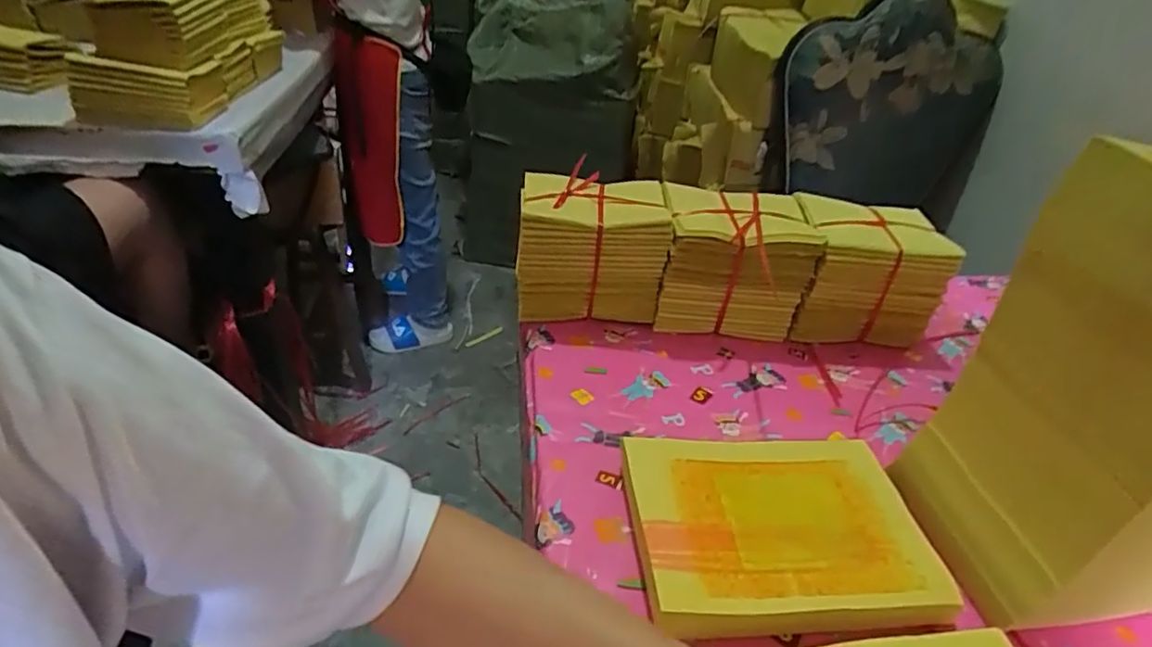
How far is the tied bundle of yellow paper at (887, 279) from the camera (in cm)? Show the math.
Edges: (789, 338), (962, 249)
Real size ≈ 22.8 cm
Size in pixels = sqrt((962 - 789)^2 + (338 - 249)^2) = 195 px
Focal length ≈ 620 px
Depth = focal length * real size / size in pixels = 620 * 22.8 / 195 = 72.5 cm
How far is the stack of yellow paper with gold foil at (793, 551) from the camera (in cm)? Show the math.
Edges: (645, 595), (956, 583)
Real size ≈ 24.9 cm
Size in pixels = sqrt((956 - 645)^2 + (595 - 583)^2) = 311 px
Depth = focal length * real size / size in pixels = 620 * 24.9 / 311 = 49.6 cm
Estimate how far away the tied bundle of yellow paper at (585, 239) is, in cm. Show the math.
Edges: (518, 246), (671, 246)
Real size ≈ 18.2 cm
Size in pixels = 671 - 518 = 153 px
Depth = focal length * real size / size in pixels = 620 * 18.2 / 153 = 73.8 cm
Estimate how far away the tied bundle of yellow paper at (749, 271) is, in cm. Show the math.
Edges: (668, 256), (821, 256)
Real size ≈ 17.7 cm
Size in pixels = 821 - 668 = 153 px
Depth = focal length * real size / size in pixels = 620 * 17.7 / 153 = 71.7 cm
